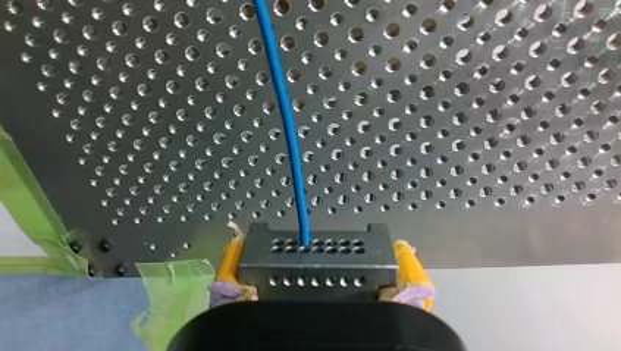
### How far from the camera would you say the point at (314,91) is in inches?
11.1 in

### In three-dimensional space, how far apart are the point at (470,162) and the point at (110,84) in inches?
9.6 in

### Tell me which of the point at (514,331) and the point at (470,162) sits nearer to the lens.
the point at (470,162)

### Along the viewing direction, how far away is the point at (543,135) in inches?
11.1 in

